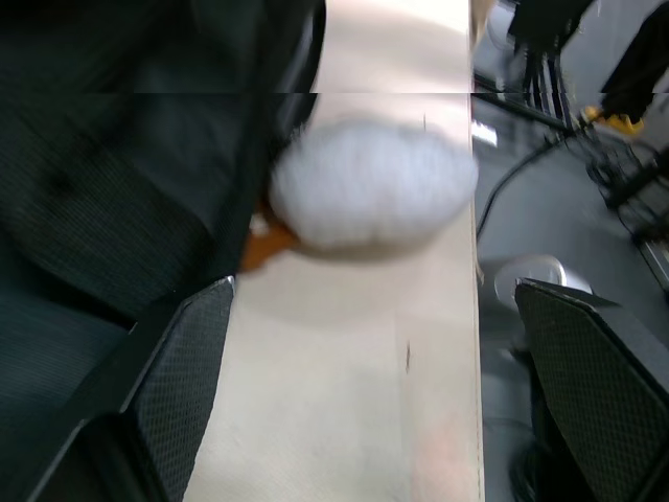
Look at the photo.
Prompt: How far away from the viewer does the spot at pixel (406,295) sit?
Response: Approx. 17.4 centimeters.

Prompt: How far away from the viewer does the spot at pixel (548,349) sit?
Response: Approx. 8.9 centimeters.

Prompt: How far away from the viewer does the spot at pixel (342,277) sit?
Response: Approx. 17.0 centimeters.

